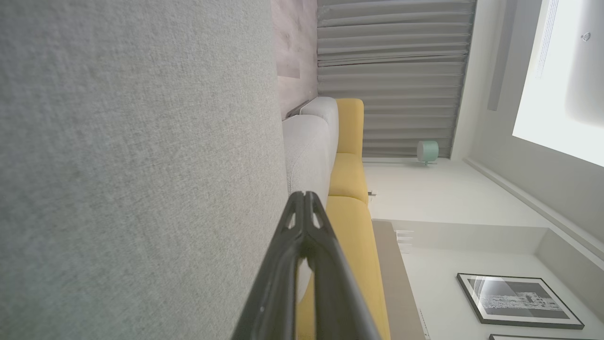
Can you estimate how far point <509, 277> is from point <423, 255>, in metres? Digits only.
0.62
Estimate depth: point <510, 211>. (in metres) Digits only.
2.09
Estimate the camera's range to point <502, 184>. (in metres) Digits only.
2.61
